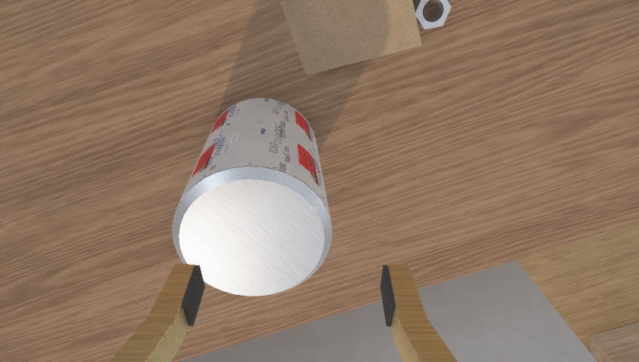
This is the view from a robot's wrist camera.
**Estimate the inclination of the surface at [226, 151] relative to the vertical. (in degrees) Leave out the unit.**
0

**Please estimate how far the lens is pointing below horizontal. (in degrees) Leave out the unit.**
61

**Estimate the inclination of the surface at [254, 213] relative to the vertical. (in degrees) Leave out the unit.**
90

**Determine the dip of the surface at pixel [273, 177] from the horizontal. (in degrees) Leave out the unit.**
44

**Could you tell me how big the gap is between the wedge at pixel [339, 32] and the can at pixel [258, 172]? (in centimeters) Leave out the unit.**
2.2

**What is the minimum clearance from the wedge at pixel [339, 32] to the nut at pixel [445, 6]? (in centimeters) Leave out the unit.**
0.4

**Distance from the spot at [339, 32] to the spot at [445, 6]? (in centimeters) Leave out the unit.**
6.5

